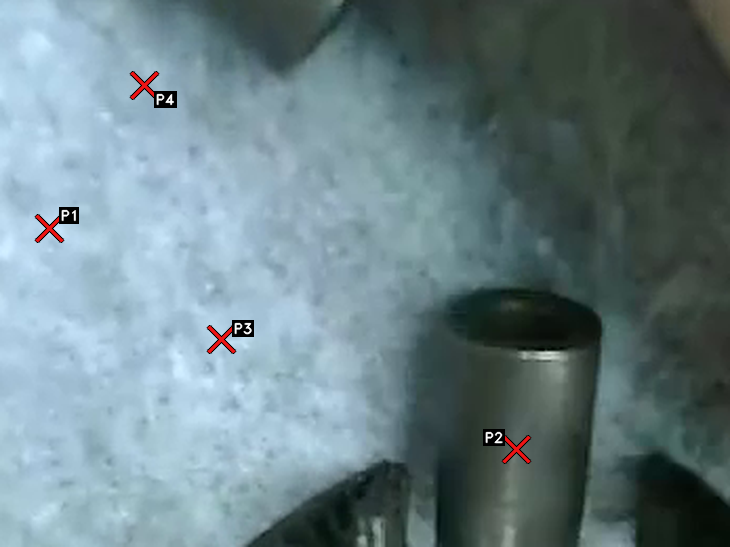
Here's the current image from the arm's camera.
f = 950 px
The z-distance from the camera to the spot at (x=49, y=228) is 0.113m.
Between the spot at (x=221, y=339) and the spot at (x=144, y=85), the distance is 0.030m.
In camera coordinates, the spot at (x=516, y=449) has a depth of 0.098m.
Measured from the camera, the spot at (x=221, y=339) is 0.115m away.
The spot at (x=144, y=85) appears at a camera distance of 0.106m.
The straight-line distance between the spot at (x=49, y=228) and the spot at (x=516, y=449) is 0.058m.
